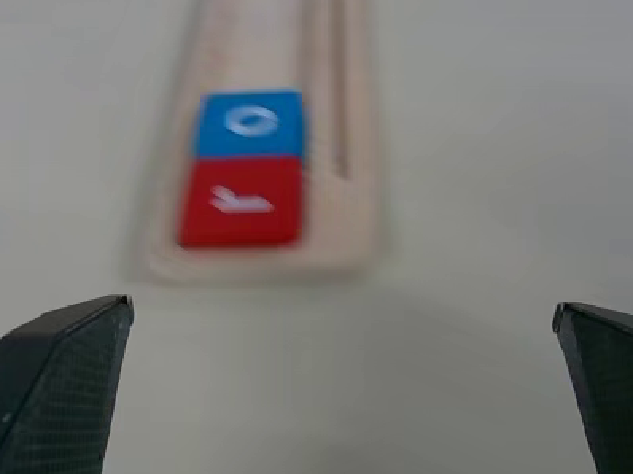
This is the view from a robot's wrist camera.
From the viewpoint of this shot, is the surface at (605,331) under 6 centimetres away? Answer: no
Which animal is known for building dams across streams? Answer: The beaver.
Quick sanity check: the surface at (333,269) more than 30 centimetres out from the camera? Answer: no
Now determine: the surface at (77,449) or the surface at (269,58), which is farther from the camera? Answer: The surface at (269,58) is deeper.
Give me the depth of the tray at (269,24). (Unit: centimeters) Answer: 24.5 centimetres, roughly.
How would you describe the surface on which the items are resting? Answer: A plain, pale grey surface.
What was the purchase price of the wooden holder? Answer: The price of the wooden holder cannot be determined from the photo.
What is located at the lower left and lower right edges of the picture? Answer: The dark fingers of a gripper.
